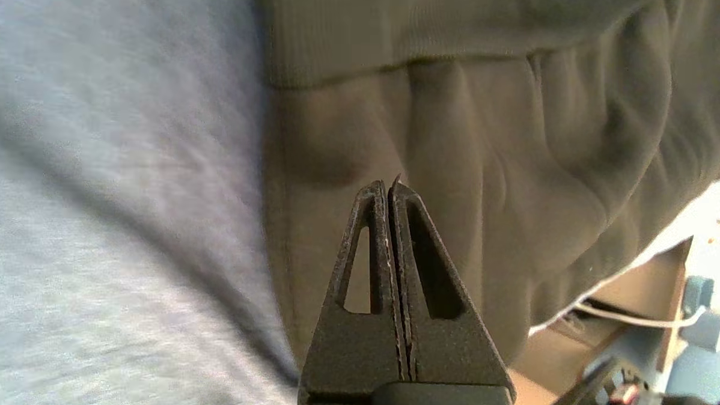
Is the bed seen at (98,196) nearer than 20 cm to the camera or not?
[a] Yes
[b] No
a
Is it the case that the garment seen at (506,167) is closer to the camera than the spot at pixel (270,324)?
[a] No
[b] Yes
a
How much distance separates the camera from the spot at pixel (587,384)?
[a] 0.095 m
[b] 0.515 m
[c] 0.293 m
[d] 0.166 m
b
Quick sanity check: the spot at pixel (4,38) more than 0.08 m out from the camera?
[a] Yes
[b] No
a
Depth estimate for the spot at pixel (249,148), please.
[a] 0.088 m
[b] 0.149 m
b
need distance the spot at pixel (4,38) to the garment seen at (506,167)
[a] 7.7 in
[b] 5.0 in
a
